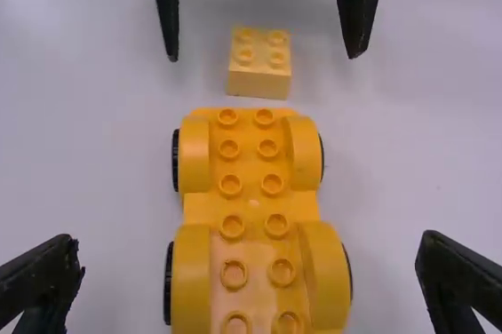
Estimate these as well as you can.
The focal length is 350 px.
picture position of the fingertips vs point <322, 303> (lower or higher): higher
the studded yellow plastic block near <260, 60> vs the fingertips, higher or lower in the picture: higher
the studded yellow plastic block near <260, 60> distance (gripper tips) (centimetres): 11
